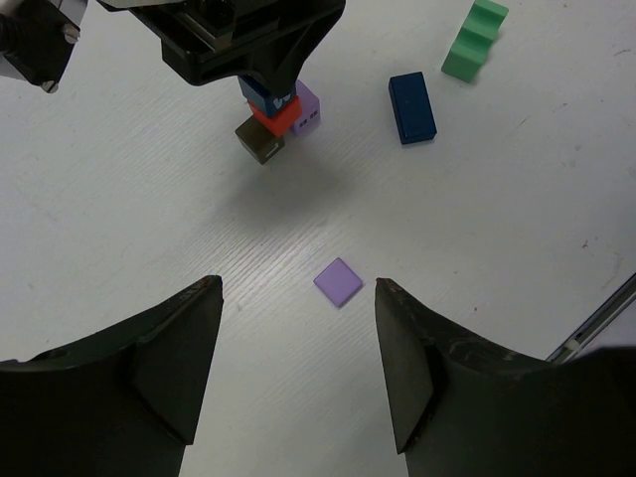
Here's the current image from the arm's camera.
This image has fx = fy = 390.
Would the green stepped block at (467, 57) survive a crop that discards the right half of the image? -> no
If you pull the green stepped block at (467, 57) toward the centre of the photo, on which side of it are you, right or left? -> left
